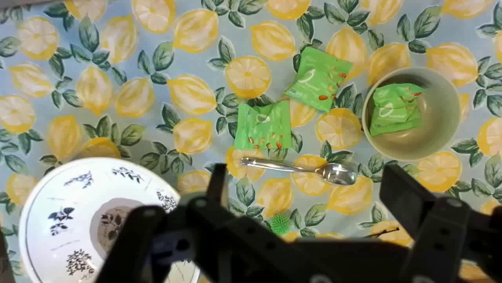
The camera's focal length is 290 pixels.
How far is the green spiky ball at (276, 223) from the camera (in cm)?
58.0
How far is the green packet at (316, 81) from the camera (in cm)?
49.4
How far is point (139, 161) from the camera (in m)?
0.550
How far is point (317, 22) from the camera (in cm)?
48.4
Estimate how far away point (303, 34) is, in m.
0.489
